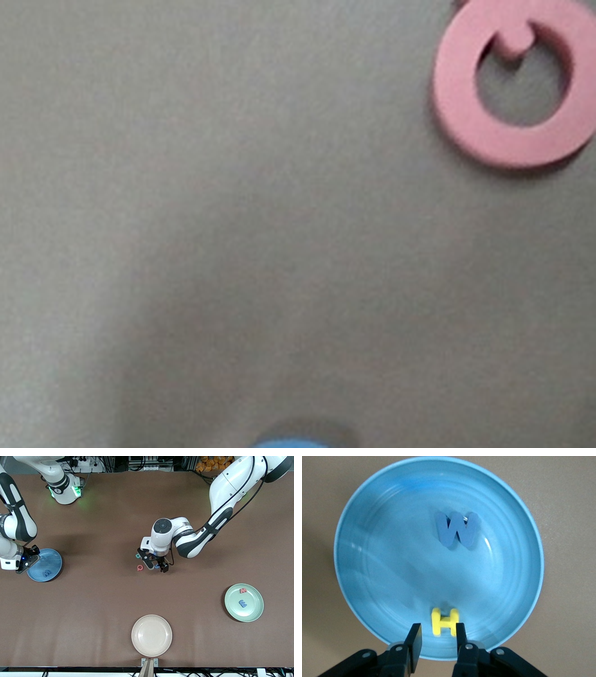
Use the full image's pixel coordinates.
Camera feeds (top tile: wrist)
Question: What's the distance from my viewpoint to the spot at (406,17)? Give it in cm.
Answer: around 16.6 cm

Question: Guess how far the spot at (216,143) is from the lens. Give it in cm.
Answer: around 17.0 cm

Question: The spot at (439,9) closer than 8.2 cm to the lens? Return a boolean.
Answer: false

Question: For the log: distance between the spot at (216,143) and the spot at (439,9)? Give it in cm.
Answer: around 4.9 cm

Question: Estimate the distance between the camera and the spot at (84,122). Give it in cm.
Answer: around 17.2 cm

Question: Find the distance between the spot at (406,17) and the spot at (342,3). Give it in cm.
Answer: around 1.2 cm

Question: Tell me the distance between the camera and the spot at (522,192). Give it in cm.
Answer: around 16.5 cm

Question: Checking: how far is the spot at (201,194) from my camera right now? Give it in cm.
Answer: around 17.1 cm

